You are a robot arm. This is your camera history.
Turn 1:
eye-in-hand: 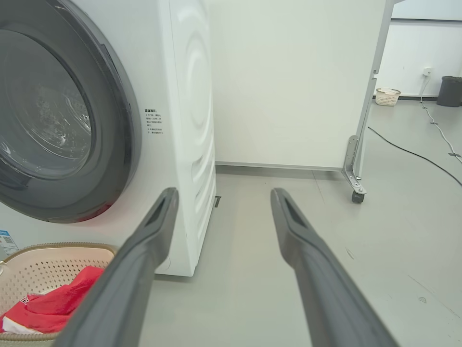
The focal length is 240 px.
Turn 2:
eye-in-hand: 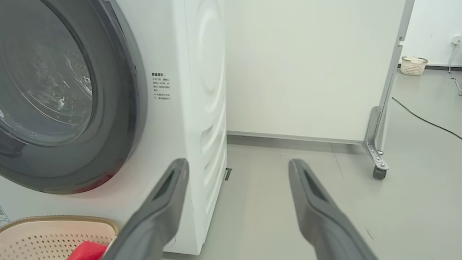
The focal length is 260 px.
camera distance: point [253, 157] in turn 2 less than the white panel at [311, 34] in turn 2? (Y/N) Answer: N
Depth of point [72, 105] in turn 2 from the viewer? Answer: roughly 48.2 centimetres
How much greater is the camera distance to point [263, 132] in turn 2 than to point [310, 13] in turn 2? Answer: roughly 18.9 centimetres
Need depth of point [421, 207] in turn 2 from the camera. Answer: roughly 72.9 centimetres
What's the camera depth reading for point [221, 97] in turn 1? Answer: roughly 91.4 centimetres
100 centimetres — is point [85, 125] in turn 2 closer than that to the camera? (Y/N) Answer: Y
